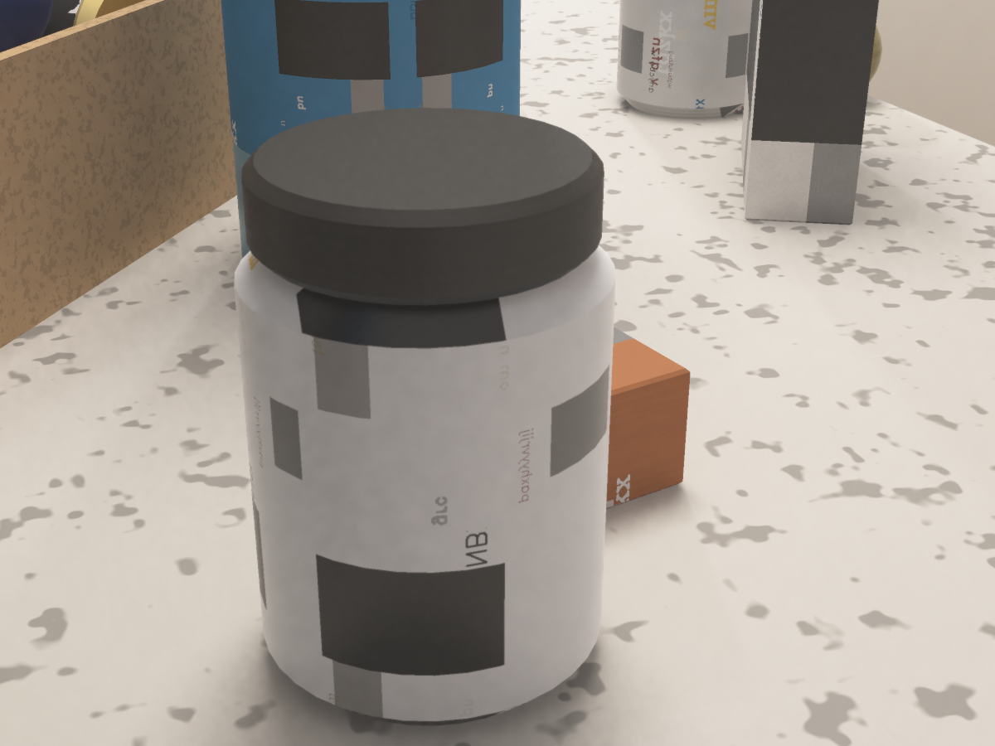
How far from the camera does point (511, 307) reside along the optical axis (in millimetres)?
215

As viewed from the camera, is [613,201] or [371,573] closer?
[371,573]

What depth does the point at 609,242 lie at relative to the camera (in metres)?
0.46

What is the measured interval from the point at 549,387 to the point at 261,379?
0.151ft

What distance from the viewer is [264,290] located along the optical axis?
0.733 ft

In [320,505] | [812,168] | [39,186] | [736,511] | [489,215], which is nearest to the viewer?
[489,215]

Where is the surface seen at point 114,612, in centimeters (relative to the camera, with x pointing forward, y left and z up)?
(27.9, 7.5, -4.7)

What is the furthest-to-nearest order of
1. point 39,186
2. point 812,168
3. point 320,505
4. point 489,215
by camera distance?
point 812,168 → point 39,186 → point 320,505 → point 489,215

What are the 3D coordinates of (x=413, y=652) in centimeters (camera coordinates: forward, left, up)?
(23.5, 1.4, -4.6)

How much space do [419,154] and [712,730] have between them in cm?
11.1

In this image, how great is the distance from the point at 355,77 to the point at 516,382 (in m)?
0.19

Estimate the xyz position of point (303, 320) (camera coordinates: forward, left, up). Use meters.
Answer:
(0.216, 0.030, 0.008)

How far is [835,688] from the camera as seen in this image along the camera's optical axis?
10.17 inches

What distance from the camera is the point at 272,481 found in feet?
0.77

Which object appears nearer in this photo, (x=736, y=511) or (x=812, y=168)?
(x=736, y=511)

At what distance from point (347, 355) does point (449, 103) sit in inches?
7.83

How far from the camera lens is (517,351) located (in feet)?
0.70

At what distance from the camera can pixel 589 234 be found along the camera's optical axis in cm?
22.3

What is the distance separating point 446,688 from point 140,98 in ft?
0.86

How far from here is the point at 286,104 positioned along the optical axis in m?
0.40

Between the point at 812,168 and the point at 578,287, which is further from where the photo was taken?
the point at 812,168

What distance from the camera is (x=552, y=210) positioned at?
0.21 metres

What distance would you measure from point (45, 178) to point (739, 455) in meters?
0.21
